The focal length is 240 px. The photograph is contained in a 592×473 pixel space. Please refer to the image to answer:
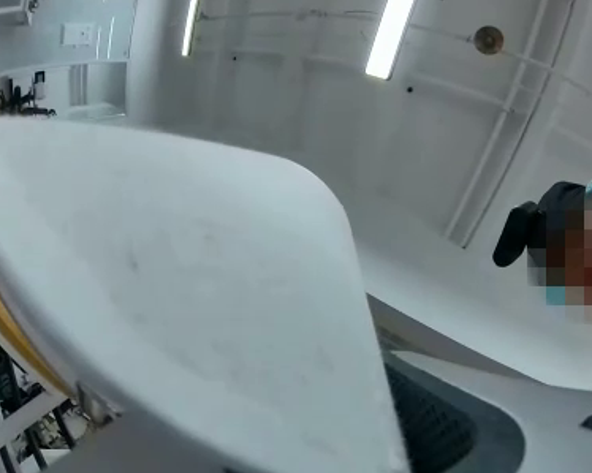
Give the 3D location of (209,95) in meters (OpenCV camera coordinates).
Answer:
(-1.560, -2.311, 3.815)

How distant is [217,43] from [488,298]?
4.898 meters

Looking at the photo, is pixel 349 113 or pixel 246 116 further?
pixel 246 116

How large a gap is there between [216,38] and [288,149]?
90.49 inches

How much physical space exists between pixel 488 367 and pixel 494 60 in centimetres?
241.2

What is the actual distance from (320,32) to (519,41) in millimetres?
2203

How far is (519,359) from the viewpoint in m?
0.933

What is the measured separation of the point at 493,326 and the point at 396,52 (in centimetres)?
200.5

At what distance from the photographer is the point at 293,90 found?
2941 mm

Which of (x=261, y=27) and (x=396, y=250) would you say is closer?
(x=396, y=250)

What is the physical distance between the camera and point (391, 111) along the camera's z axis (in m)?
2.157

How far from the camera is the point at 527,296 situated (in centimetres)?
132.4

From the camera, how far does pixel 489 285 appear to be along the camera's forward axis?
146.8 centimetres

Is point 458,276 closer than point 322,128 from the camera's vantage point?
Yes

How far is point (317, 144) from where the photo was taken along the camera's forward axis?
2962mm

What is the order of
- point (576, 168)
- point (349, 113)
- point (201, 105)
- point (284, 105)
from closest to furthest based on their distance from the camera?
point (576, 168)
point (349, 113)
point (284, 105)
point (201, 105)

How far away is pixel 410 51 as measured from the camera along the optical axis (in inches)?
69.22

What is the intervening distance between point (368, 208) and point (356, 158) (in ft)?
2.186

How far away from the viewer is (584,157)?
3.089ft

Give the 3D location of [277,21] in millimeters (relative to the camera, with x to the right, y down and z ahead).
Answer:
(-455, -2893, 2706)

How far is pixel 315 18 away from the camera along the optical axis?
236.3 cm

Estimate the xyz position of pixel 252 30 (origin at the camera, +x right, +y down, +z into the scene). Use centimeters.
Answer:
(-84.2, -297.2, 300.2)

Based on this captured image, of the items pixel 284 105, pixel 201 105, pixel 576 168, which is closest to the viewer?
pixel 576 168
